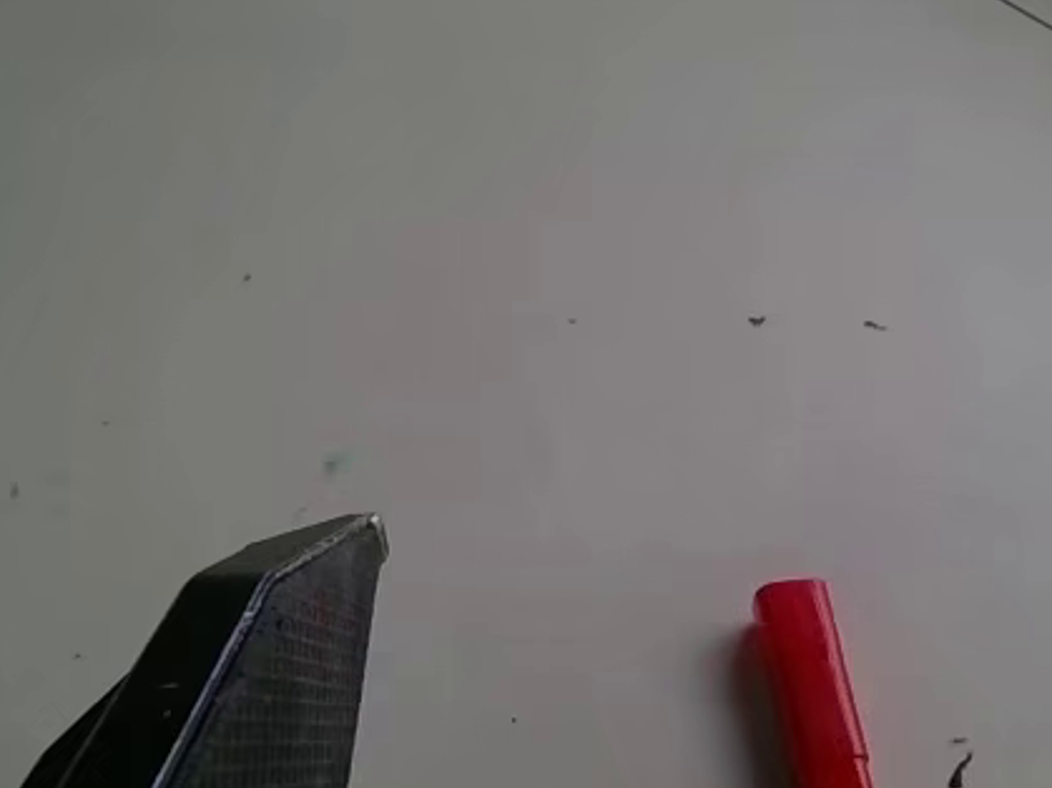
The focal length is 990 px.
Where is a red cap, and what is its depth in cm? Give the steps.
Location: (802, 651)
Edge pixels: (778, 711), (851, 693)
Span in pixels = √((851 − 778)² + (711 − 693)²) = 75 px
Actual span ≈ 1.0 cm
Depth = focal length × actual span / span in pixels = 990 × 1.0 / 75 = 13.2 cm
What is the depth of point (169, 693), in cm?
6.5
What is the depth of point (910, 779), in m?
0.13
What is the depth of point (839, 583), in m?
0.15
